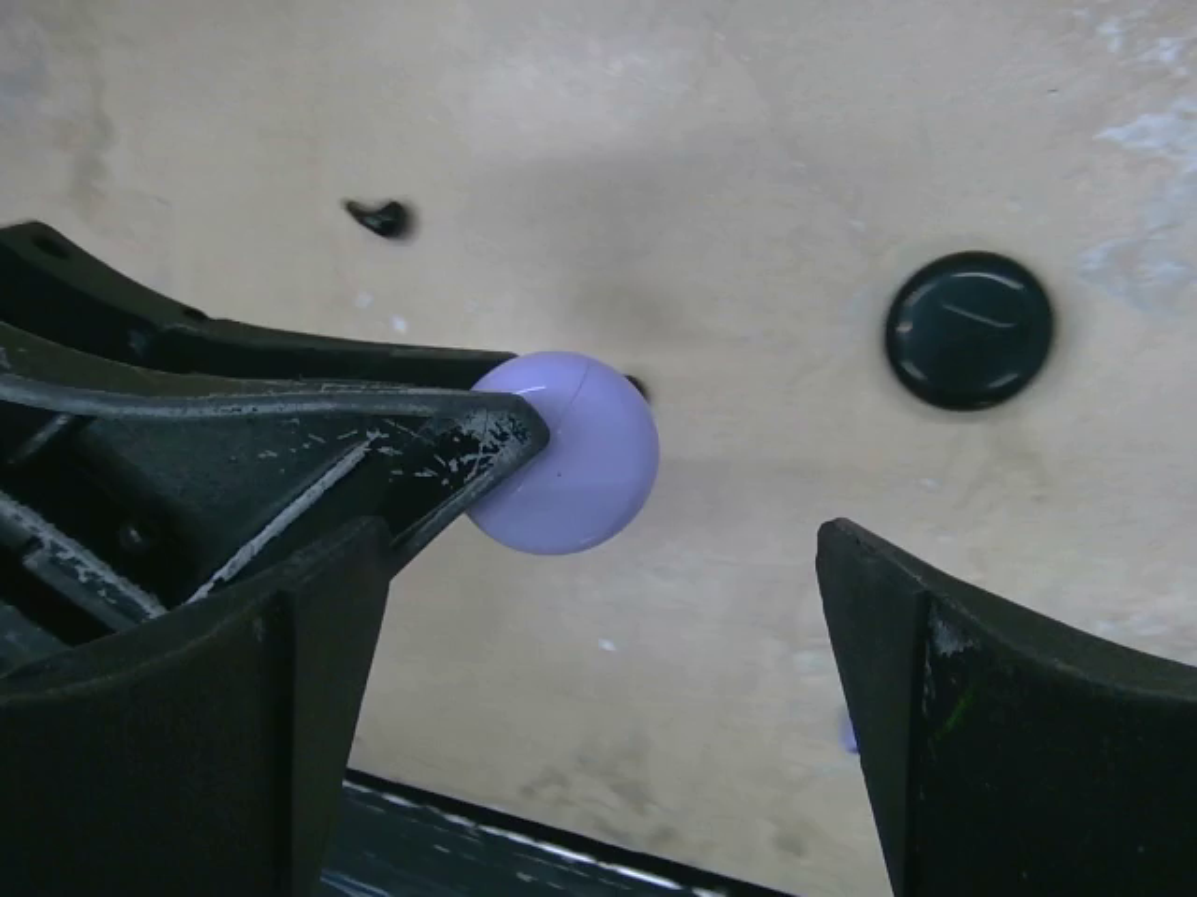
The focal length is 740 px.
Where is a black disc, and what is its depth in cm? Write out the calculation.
Location: (969, 326)
Edges: (934, 261), (1003, 400)
Size in pixels = √((1003 − 934)² + (400 − 261)²) = 155 px
Physical size ≈ 4.7 cm
Distance from the camera = focal length × physical size ÷ size in pixels = 740 × 4.7 ÷ 155 = 22.4 cm
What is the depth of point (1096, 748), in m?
0.065
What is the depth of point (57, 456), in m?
0.131
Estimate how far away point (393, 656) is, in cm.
36.0
